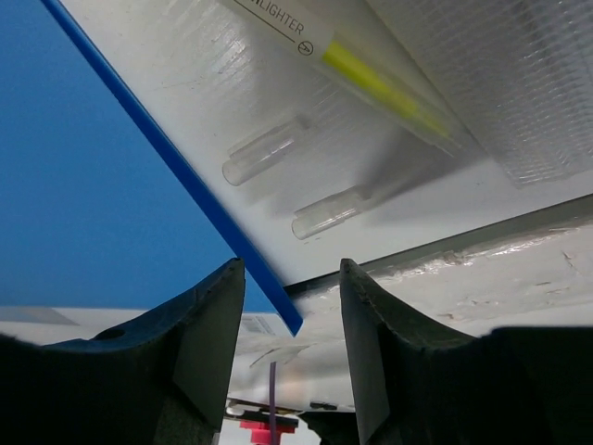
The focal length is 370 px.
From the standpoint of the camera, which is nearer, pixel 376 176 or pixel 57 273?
pixel 376 176

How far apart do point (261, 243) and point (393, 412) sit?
0.128 meters

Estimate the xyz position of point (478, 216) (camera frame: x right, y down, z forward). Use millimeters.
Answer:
(70, -2, 146)

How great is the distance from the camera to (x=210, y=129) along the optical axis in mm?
120

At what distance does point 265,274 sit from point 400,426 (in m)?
0.142

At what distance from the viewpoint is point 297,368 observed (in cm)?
48.9

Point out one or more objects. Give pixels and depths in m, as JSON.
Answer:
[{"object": "yellow highlighter", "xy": [371, 83], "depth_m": 0.094}]

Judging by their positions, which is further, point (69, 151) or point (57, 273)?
point (57, 273)

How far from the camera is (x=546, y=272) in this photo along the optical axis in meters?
0.170

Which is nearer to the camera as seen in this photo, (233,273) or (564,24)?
(564,24)

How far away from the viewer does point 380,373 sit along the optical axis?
0.070 m

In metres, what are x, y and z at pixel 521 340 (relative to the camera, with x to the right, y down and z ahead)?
(0.020, 0.011, 0.033)

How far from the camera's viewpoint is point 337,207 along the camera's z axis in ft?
0.492

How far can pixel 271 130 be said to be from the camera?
11.7 cm

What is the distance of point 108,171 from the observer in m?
0.138

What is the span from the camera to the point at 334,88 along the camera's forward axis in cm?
10.1

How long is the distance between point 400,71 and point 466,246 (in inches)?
3.96

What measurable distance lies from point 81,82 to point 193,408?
0.313 feet
